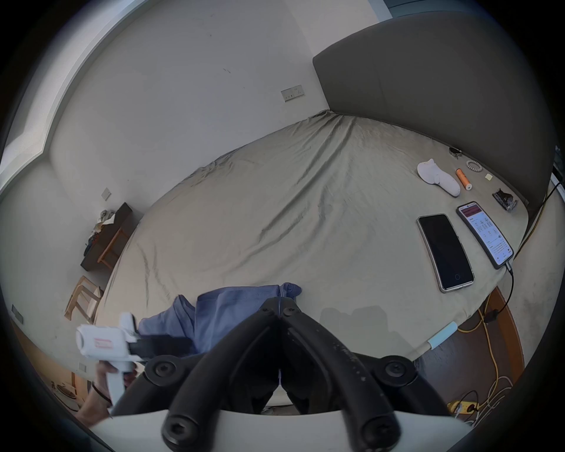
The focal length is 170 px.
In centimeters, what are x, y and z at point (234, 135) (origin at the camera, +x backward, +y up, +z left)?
(-124.7, 76.5, 40.6)

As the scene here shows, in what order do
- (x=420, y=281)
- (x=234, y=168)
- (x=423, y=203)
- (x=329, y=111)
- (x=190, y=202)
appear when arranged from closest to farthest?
(x=420, y=281) → (x=423, y=203) → (x=190, y=202) → (x=234, y=168) → (x=329, y=111)

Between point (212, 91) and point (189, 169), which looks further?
point (189, 169)

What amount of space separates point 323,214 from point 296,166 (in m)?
0.31

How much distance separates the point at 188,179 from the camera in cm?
129.0

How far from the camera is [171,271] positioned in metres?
0.46

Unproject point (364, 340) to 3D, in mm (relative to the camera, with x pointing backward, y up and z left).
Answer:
(-178, -159, -114)

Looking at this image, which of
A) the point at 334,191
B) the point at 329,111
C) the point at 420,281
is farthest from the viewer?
the point at 329,111

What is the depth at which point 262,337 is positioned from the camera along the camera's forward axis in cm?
6.8

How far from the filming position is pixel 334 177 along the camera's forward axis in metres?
0.47

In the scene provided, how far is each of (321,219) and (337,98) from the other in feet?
3.64

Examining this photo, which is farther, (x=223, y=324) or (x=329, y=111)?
(x=329, y=111)

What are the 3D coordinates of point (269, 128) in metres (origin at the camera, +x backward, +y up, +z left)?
(-1.261, 0.826, 0.115)

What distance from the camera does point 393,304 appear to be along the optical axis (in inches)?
7.66

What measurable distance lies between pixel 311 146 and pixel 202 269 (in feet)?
2.18

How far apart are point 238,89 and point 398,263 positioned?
147.6 cm

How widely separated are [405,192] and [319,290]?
30.3cm

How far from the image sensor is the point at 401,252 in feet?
0.79

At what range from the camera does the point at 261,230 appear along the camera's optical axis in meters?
0.42

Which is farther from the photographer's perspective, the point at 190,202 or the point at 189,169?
the point at 189,169

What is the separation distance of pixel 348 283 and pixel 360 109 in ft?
3.31

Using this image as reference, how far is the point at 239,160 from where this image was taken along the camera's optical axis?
99.9 centimetres

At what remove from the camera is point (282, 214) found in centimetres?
43.7
